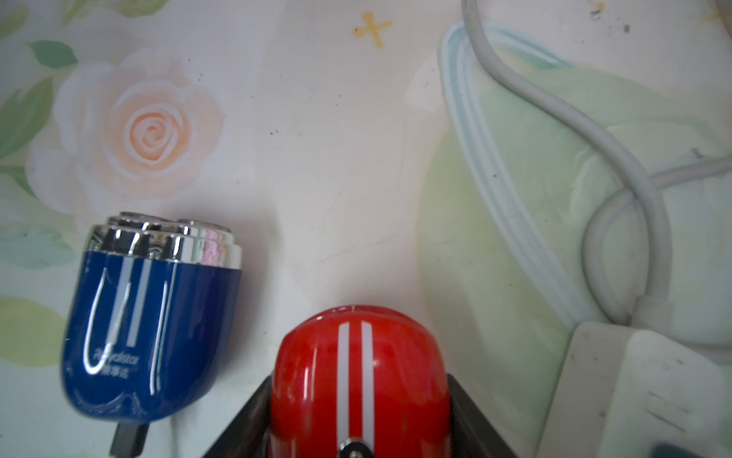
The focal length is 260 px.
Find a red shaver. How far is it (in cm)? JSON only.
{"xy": [357, 368], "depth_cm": 7.0}
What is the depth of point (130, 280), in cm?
8.8
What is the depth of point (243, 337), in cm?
11.7
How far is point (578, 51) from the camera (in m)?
0.148
